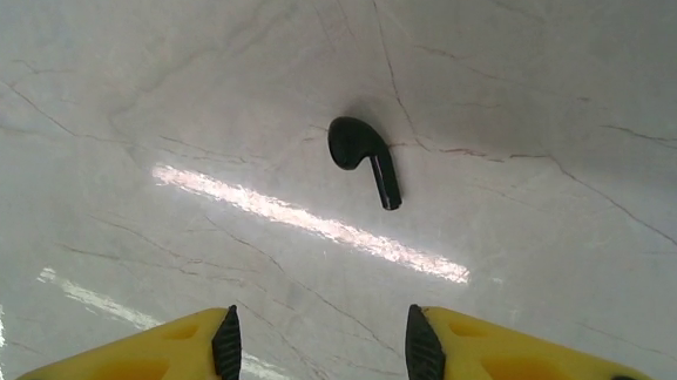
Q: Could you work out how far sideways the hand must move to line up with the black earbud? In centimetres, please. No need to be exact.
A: Right 1 centimeter
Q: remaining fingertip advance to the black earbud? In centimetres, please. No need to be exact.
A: 5 centimeters
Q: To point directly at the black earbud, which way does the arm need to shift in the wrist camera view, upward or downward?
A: Up
